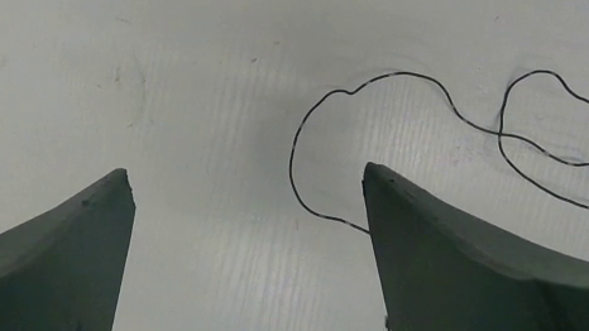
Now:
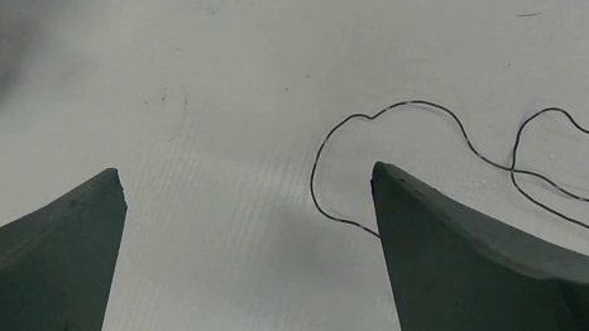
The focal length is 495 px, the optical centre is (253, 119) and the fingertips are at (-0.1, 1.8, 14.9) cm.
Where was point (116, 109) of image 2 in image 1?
[65, 93]
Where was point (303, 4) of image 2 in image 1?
out of view
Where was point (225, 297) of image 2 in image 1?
[210, 282]
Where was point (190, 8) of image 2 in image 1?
out of view
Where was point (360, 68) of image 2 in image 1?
[336, 34]
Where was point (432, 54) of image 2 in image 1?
[415, 13]
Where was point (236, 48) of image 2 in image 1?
[193, 16]
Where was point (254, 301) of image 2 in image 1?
[240, 283]
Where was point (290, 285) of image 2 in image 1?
[275, 266]
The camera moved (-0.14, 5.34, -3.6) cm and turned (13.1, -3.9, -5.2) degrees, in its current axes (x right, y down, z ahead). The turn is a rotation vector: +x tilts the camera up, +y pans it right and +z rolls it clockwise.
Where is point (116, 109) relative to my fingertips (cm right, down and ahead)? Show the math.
Match in image 1: (65, 93)
Lens distortion: small
Without the rotation = (65, 93) rotated by (-13.1, 3.9, 5.2) degrees = (99, 191)
Shift in y = 191 - 109 = 82 px
Pixels from centre = 191 - 119 = 72 px
Depth = (focal length × move down - pixels from centre × move ahead) / shift = (495 × 5.34 - 72 × (-3.6)) / 82 = (2643.3 - (-259.2)) / 82 = 2902.5 / 82 = 35.4 cm
Right of the camera = (x - centre x) × depth / focal length = (116 - 253) × 35.4 / 495 = -9.8 cm
Down from the camera = (y - centre y) × depth / focal length = (109 - 119) × 35.4 / 495 = -0.7 cm
Offset = (right, down, depth) - fingertips = (-9.8, -0.7, 35.4) - (-0.1, 1.8, 14.9) = (-9.7, -2.5, 20.5) cm
Would the fingertips close on that exact spot? no
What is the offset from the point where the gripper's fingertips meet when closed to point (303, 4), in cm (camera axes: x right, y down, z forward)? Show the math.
Match in image 1: out of view, so can't triangulate
Depth by eye ≈ 33.8 cm
Right of the camera = (x - centre x) × depth / focal length = (303 - 253) × 33.8 / 495 = 3.4 cm
Down from the camera = (y - centre y) × depth / focal length = (4 - 119) × 33.8 / 495 = -7.9 cm
Offset = (right, down, depth) - fingertips = (3.4, -7.9, 33.8) - (-0.1, 1.8, 14.9) = (3.5, -9.7, 18.9) cm
Would the fingertips close on that exact spot? no
